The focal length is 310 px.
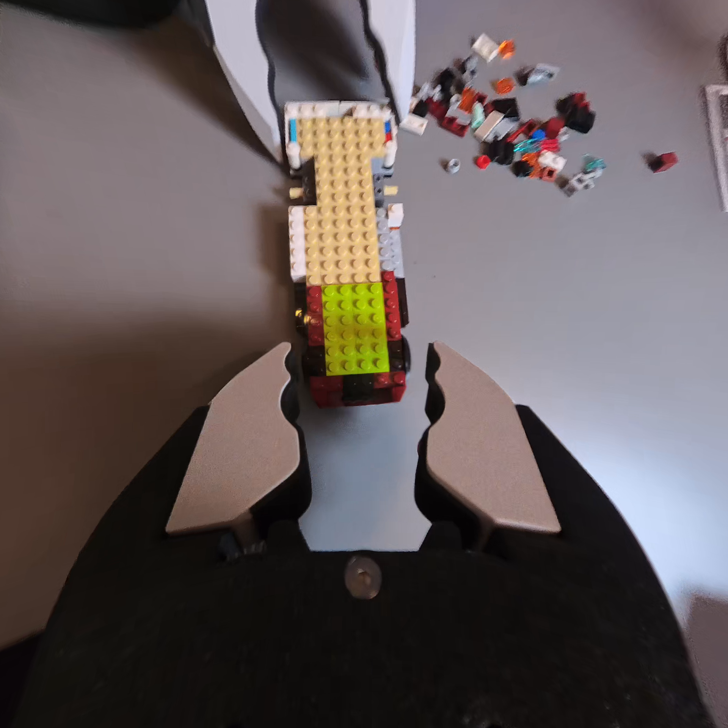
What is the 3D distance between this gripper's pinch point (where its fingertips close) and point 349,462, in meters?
0.070

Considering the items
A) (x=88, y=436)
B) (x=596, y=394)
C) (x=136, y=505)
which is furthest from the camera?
(x=596, y=394)

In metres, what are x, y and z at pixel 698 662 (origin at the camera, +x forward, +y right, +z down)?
(0.166, 0.181, 0.162)

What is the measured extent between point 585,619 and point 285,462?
61 millimetres

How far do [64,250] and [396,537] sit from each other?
0.822 ft

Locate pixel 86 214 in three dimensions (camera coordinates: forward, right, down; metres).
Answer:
(0.182, -0.165, -0.089)

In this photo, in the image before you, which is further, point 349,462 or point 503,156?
point 503,156

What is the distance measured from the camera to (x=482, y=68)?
0.214 m

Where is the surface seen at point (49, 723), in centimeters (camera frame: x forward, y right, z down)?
(3.9, -4.0, 4.6)

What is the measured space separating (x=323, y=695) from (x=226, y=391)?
0.078 metres

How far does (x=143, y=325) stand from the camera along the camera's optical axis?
175mm

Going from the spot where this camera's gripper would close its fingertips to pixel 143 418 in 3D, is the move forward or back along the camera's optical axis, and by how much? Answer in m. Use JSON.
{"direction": "forward", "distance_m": 0.023}

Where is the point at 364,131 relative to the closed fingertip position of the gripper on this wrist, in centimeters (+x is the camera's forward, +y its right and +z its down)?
(3.5, 0.0, -12.8)

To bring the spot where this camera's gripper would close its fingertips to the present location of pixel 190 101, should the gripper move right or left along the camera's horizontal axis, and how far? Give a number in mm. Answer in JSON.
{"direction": "left", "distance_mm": 111}

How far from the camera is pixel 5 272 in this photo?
6.84 inches

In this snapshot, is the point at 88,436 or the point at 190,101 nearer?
the point at 88,436

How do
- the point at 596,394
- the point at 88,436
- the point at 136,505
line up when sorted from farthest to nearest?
the point at 596,394
the point at 88,436
the point at 136,505

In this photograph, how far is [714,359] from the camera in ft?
0.634

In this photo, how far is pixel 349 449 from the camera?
172 mm

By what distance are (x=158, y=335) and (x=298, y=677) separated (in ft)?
0.599

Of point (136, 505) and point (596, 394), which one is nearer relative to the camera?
point (136, 505)

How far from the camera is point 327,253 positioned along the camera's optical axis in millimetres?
166

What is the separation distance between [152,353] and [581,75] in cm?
34.4

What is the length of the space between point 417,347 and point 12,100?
292mm

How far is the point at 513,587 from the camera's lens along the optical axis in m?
0.048

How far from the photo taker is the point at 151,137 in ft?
0.628

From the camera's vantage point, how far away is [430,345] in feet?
0.402
